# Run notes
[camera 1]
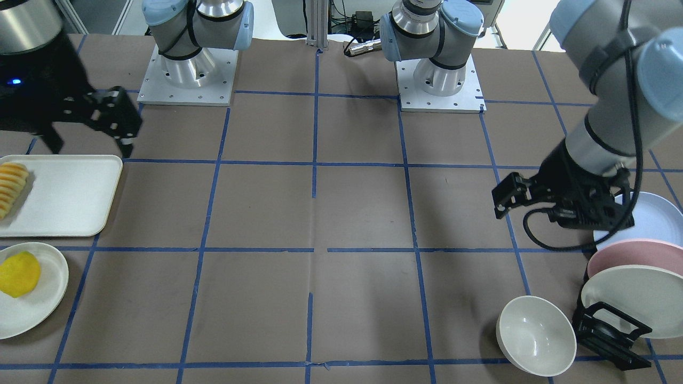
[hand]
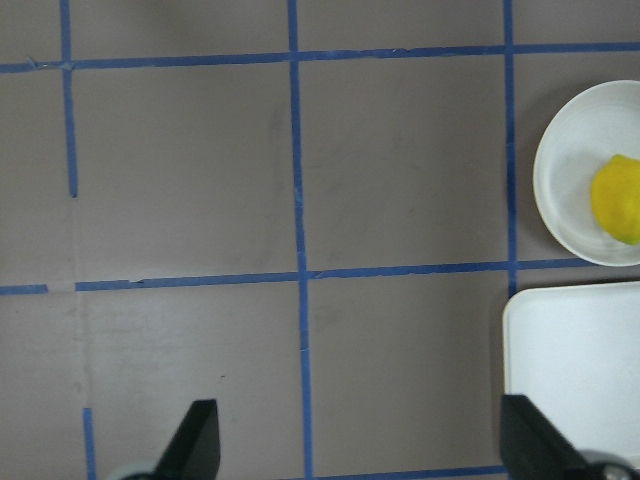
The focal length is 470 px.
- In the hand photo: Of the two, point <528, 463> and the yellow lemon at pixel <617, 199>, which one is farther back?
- The yellow lemon at pixel <617, 199>
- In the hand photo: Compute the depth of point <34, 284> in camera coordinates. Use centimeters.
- 51.3 cm
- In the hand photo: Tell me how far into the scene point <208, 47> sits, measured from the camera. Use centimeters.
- 50.2 cm
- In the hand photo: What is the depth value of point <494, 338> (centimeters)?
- 53.3 cm
